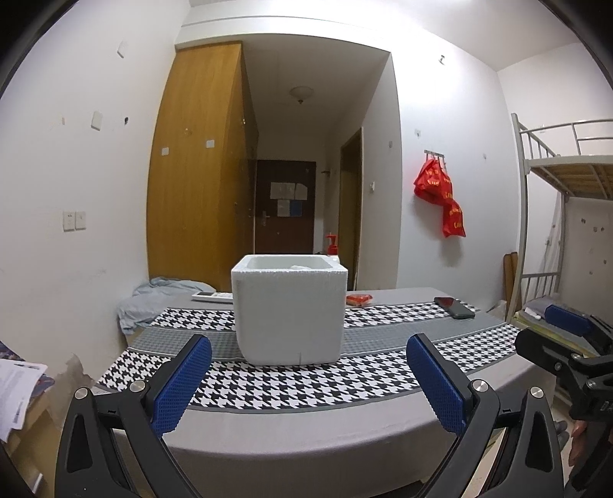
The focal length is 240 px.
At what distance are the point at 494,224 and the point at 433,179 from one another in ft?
3.097

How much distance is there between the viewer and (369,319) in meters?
0.570

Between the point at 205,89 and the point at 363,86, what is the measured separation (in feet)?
5.542

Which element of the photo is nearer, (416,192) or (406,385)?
(406,385)

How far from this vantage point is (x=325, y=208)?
3916 millimetres

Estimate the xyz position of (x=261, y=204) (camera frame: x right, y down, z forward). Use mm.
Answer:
(-818, -1084, 3963)

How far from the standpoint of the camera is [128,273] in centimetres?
121.3

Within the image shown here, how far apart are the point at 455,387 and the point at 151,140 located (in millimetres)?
1994

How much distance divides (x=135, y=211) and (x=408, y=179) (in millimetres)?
1934

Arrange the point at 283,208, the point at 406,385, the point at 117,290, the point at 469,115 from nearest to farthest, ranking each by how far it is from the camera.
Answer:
1. the point at 406,385
2. the point at 117,290
3. the point at 469,115
4. the point at 283,208

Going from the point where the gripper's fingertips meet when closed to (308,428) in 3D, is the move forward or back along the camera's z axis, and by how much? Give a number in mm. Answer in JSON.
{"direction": "forward", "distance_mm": 104}

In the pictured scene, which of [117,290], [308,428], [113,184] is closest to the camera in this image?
[308,428]

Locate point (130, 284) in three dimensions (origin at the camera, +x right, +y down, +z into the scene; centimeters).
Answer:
(-116.8, 11.5, 123.3)

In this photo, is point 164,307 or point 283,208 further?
point 283,208

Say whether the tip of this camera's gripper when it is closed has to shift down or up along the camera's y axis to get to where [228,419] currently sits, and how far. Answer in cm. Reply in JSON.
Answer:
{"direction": "down", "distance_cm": 15.4}

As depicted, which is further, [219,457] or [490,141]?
[490,141]

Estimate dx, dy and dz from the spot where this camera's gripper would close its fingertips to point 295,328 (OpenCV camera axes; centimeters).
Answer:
(-1.8, 6.1, 22.5)

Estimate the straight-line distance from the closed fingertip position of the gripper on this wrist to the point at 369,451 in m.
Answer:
0.212

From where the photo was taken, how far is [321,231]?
4.197 meters

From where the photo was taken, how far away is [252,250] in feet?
12.707

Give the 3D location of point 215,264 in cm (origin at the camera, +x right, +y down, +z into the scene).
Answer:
(-64.6, -2.0, 156.2)

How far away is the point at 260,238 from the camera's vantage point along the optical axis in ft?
13.352

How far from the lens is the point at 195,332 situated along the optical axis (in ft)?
1.498

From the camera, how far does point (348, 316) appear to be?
0.584 meters

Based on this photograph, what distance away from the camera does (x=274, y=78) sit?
1.933 m

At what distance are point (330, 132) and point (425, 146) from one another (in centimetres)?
255.3

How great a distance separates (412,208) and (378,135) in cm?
81.9
